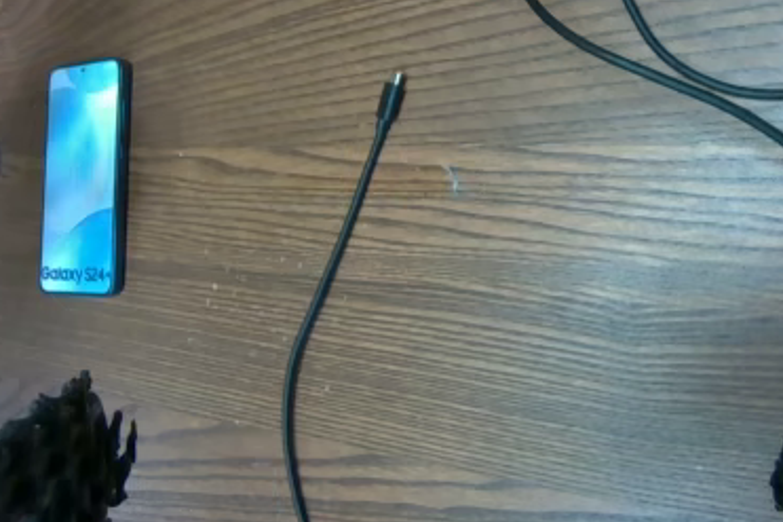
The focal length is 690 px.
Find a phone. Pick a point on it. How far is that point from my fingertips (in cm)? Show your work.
Where the fingertips would meet: pixel (467, 432), depth ~ 9.5 cm
Phone: pixel (83, 254), depth ~ 45.1 cm
Forward = object depth - fingertip depth = 45.1 - 9.5 = 35.6 cm
Right of the fingertips ~ -25.5 cm
Down from the fingertips ~ 1.4 cm
Straight-line distance = sqrt(forward**2 + right**2 + down**2) = sqrt(35.6**2 + (-25.5)**2 + 1.4**2) = 43.8 cm
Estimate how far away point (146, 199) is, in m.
0.444
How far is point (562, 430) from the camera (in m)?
0.322
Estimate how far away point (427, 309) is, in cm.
35.5
